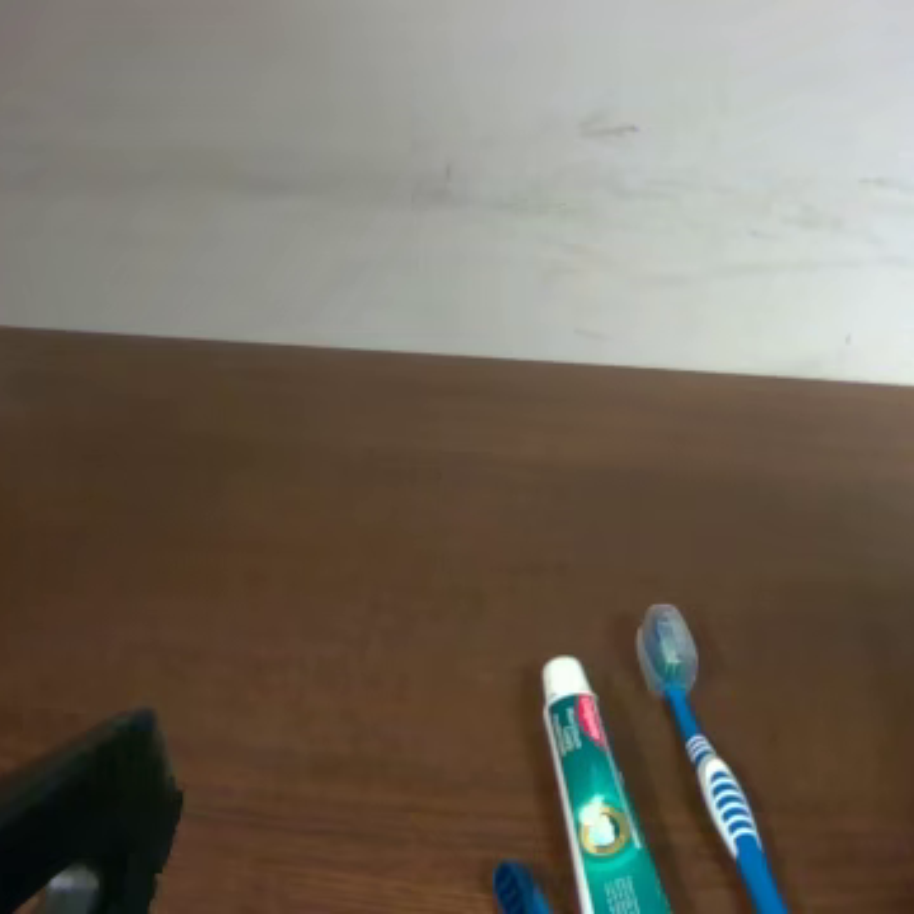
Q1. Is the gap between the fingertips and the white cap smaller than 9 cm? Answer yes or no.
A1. No.

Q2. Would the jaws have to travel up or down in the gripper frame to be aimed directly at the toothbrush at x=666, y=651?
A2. The gripper should go down.

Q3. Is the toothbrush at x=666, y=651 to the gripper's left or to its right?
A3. I'm going with right.

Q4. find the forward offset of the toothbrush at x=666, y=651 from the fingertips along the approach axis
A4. Around 19.1 cm to go.

